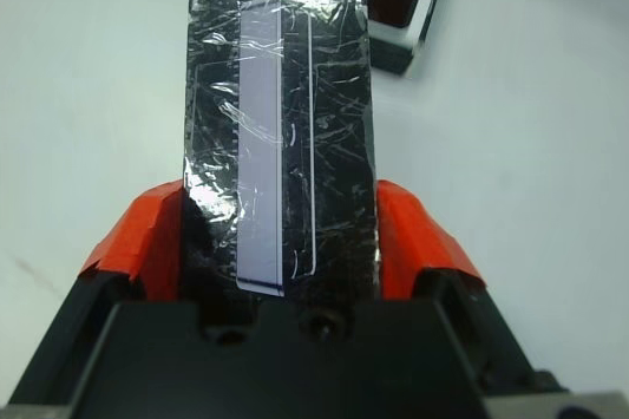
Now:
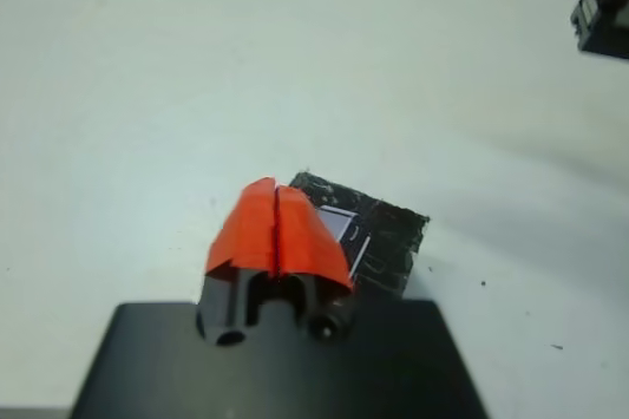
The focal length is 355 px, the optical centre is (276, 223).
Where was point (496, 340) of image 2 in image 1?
[504, 26]
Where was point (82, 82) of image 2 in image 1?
out of view
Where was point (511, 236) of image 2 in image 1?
out of view
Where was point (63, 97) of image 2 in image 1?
out of view
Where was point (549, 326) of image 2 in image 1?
[535, 18]
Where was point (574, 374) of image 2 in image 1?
[548, 39]
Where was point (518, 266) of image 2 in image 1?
out of view
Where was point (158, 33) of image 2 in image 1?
out of view
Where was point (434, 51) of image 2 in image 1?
out of view
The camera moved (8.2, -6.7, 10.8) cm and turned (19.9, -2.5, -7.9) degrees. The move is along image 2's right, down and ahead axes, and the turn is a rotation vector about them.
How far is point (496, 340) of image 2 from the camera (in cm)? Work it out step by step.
Same point in image 1: (504, 26)
Lens distortion: small
With the camera's turn undone = (504, 26) rotated by (-19.9, 2.5, 7.9) degrees = (516, 193)
Parallax in y = 193 − 340 = -147 px
Pixels from centre = 193 − 223 = -30 px
Depth = (focal length × move down − pixels from centre × move ahead) ÷ parallax = (355 × (-6.7) − (-30) × 10.8) ÷ (-147) = (-2378.5 − (-324)) ÷ (-147) = -2054.5 ÷ (-147) = 14.0 cm
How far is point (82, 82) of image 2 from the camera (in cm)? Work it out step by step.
Same point in image 1: out of view, so can't triangulate
Depth by eye ≈ 24.3 cm
